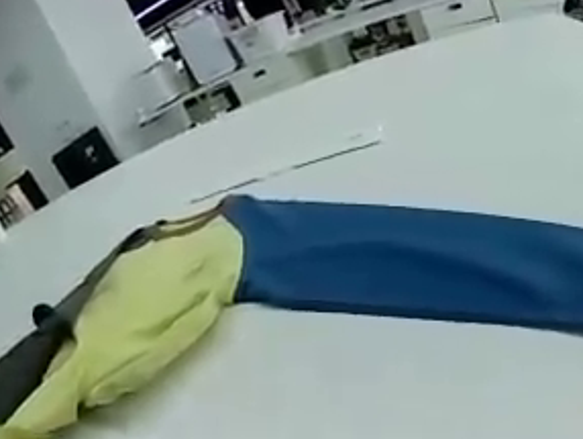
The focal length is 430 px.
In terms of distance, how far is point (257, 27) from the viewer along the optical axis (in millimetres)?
2291

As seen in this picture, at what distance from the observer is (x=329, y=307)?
0.288 m

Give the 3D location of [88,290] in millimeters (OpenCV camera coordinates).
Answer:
(-250, 85, 486)

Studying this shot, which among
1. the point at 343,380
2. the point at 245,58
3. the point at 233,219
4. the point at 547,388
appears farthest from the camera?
the point at 245,58

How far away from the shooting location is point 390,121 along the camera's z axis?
56.1 cm

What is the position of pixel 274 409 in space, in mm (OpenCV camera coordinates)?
(-10, 109, 231)

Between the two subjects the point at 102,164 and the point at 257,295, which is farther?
the point at 102,164

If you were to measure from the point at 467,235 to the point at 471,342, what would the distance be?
90 millimetres

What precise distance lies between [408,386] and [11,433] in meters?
0.288

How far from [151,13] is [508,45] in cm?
567.7

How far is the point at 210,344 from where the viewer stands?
1.022 feet

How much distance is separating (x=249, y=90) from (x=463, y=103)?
2.052m

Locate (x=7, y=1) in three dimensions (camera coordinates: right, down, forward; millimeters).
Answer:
(-1972, -1598, 2274)

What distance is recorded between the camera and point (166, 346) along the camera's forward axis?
29.8cm

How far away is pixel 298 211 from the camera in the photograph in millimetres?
420

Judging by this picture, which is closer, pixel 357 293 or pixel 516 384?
pixel 516 384

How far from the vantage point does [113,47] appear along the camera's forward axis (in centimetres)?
286.1

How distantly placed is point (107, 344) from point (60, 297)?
0.292 m

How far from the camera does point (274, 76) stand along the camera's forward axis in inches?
93.16

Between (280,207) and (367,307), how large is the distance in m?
0.202

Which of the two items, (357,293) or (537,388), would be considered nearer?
(537,388)

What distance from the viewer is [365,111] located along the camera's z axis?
2.103 ft

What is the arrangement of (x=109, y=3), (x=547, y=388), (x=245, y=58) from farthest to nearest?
(x=109, y=3)
(x=245, y=58)
(x=547, y=388)
